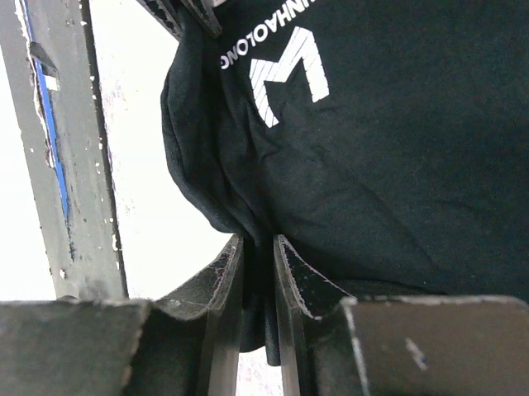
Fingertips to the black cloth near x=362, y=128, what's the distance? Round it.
3 inches
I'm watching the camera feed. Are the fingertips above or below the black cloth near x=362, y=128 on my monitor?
below
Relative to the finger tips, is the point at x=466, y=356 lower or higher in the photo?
lower
